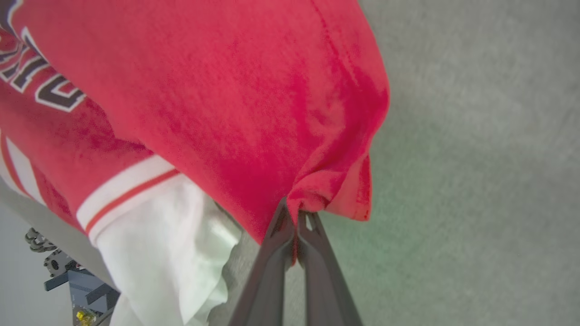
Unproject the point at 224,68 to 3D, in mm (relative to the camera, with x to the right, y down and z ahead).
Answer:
(-34, -49, 117)

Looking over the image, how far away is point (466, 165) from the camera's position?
0.119 meters

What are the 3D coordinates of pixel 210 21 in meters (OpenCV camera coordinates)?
(-0.040, -0.071, 0.112)

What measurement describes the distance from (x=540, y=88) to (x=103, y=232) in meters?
0.242

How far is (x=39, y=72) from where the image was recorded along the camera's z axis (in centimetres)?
13.4

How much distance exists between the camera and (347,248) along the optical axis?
0.452 feet

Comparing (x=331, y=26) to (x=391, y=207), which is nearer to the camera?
(x=331, y=26)

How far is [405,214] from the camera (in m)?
0.128

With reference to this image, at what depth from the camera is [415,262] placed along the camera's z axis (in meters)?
0.132

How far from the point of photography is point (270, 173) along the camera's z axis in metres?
0.117

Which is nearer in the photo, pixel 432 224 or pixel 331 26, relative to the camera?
pixel 331 26

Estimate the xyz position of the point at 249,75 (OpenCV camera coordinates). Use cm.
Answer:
(-2.0, -4.5, 11.7)

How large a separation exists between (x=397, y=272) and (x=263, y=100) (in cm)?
12.8

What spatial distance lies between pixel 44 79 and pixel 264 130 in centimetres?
14.5

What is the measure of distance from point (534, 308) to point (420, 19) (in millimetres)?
181

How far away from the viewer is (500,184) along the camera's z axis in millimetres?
118

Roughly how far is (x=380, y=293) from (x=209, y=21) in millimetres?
184

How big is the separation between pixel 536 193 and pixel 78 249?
338 millimetres

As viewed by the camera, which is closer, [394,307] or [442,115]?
[442,115]

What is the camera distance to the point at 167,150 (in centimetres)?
11.6

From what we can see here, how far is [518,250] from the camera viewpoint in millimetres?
122
